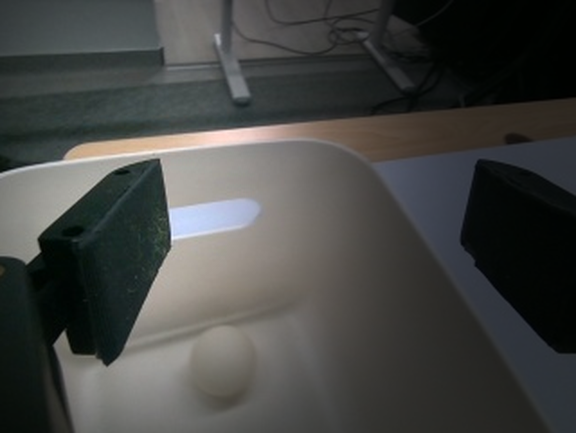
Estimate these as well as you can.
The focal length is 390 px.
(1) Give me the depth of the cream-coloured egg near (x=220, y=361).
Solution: The depth of the cream-coloured egg near (x=220, y=361) is 9.6 inches.
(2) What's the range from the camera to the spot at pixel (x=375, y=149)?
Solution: The distance between the camera and the spot at pixel (x=375, y=149) comes out to 18.4 inches.
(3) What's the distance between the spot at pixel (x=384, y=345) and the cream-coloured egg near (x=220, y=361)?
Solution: The cream-coloured egg near (x=220, y=361) lies at a distance from the spot at pixel (x=384, y=345) of about 4.0 inches.
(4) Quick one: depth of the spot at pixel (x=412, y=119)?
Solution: The estimated depth of the spot at pixel (x=412, y=119) from the camera is 20.4 inches.
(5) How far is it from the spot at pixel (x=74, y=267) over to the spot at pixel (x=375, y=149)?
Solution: As the crow flies, the spot at pixel (x=74, y=267) to the spot at pixel (x=375, y=149) is 17.1 inches.
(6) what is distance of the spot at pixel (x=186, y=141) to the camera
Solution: The picture puts the spot at pixel (x=186, y=141) at a depth of 16.2 inches.
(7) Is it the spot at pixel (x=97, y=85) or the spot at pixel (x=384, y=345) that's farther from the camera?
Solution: Between the spot at pixel (x=97, y=85) and the spot at pixel (x=384, y=345), the greater distance from the camera belongs to the spot at pixel (x=97, y=85).
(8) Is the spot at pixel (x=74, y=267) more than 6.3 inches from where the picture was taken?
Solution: no
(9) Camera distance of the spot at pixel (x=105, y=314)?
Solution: From the lens, the spot at pixel (x=105, y=314) is about 2.9 inches away.
